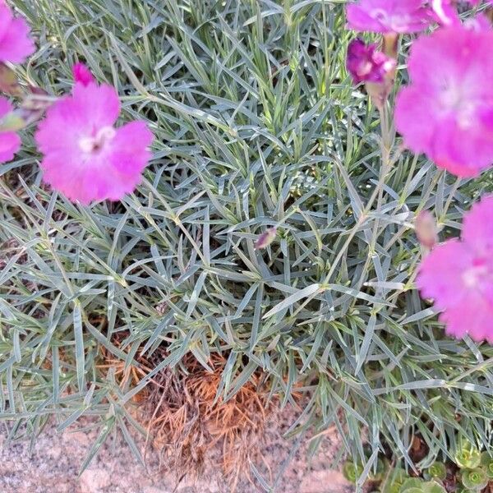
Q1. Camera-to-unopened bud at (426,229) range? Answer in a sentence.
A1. In camera coordinates, the unopened bud at (426,229) has a depth of 213 mm.

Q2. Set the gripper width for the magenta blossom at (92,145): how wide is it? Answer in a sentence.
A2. The magenta blossom at (92,145) is approximately 28 mm in width.

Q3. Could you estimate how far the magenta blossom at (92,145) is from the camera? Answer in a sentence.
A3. The magenta blossom at (92,145) lies at roughly 221 mm from the camera.

